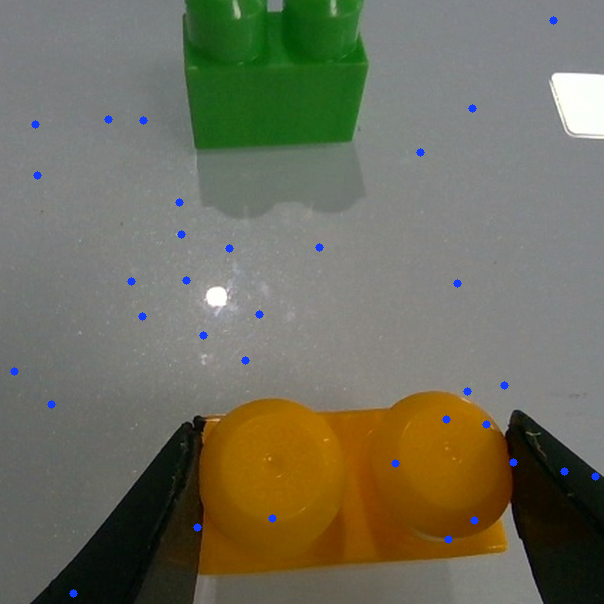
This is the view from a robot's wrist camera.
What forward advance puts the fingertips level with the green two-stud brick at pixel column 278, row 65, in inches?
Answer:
4.9 inches
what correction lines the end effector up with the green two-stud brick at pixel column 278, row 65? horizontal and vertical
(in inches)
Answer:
0.5 inches left, 1.8 inches up
